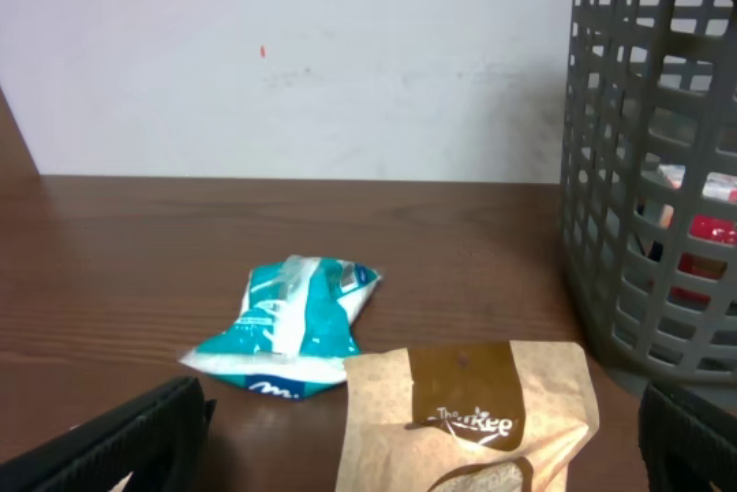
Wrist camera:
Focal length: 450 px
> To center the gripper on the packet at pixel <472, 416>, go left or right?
right
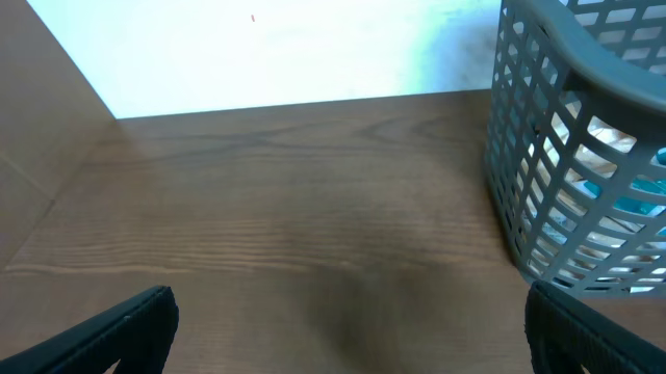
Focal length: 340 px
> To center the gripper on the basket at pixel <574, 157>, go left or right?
right
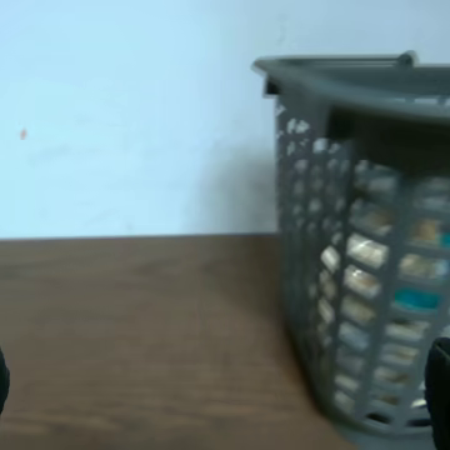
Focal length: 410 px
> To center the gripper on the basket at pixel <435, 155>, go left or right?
right
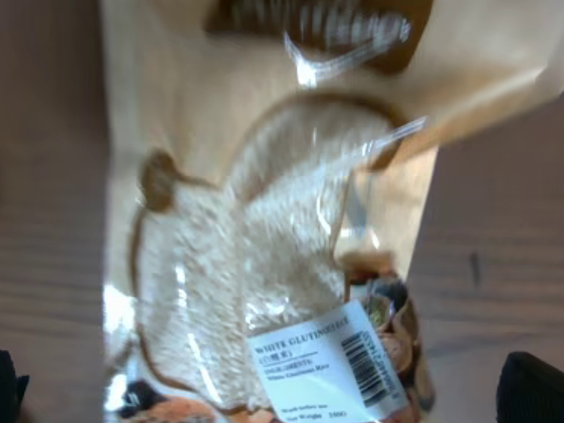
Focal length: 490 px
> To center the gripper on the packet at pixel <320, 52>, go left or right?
right
